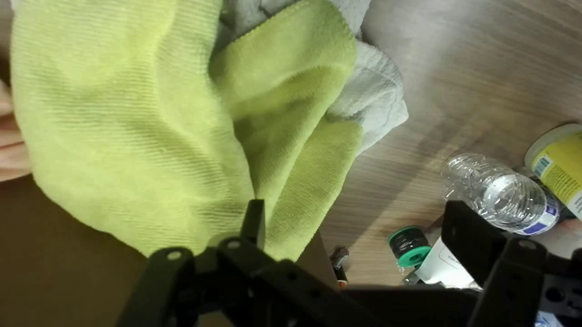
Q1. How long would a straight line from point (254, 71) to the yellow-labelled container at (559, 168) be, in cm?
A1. roughly 34.1 centimeters

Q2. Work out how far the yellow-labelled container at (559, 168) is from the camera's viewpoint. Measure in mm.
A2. roughly 338 millimeters

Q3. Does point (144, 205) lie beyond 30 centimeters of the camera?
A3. no

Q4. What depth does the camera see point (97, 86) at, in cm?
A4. roughly 14.4 centimeters

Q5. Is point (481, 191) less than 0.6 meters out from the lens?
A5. yes

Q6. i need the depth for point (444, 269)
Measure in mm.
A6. roughly 411 millimeters

